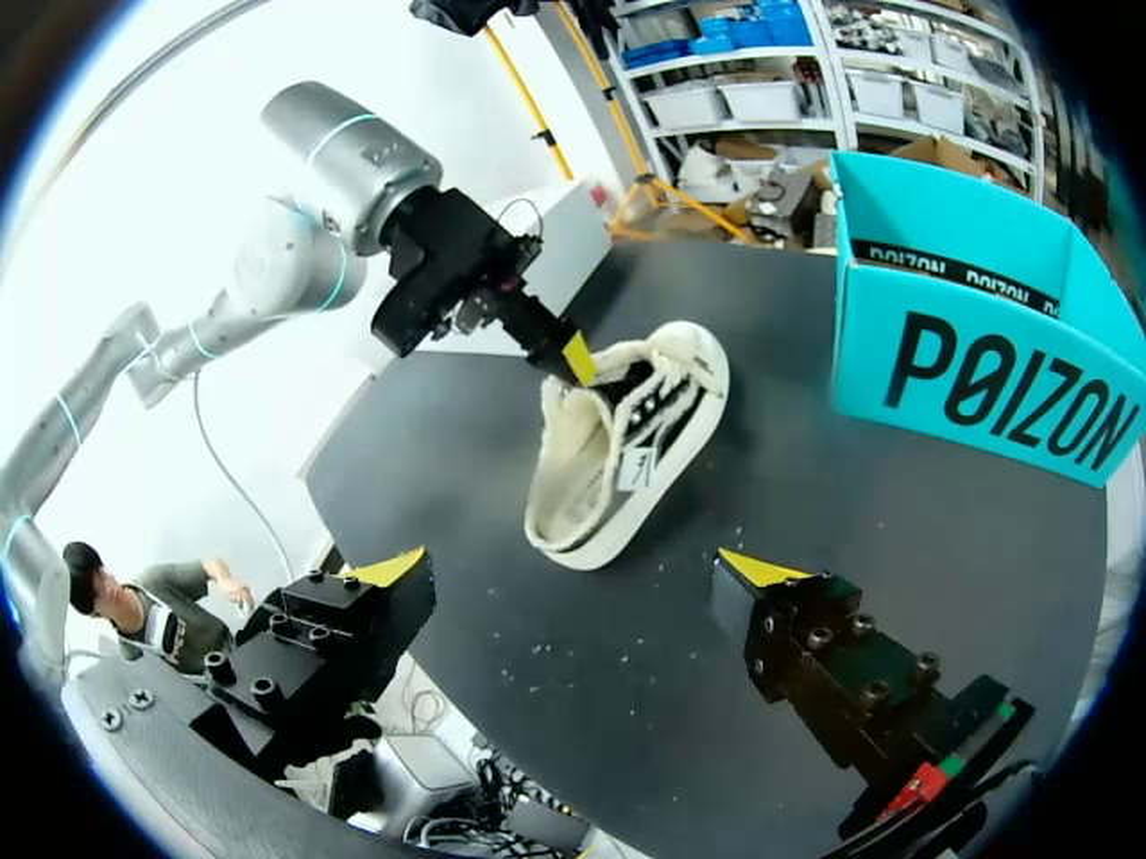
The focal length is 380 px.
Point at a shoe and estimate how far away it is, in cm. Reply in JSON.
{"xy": [618, 448], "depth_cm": 26.2}
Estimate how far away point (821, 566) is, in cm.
22.2
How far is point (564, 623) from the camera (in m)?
0.281
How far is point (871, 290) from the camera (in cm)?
17.9
